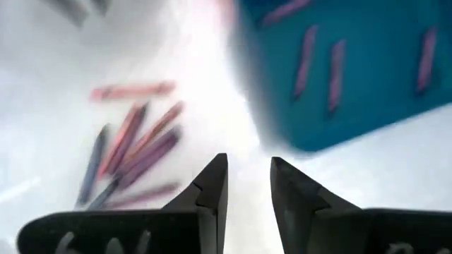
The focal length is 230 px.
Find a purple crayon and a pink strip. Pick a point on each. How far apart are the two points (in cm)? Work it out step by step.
Purple crayon: pixel (135, 168), depth ≈ 27.5 cm
Pink strip: pixel (426, 63), depth ≈ 28.0 cm
Offset across the image ≈ 37.9 cm
Depth offset = 28.0 - 27.5 = 0.5 cm
Total distance = √(offset across the image² + depth offset²) = √(37.9² + 0.5²) = 37.9 cm
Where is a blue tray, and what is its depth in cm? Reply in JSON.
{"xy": [382, 25], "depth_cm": 28.3}
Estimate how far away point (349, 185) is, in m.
0.276
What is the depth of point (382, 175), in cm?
27.8
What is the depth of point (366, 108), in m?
0.280
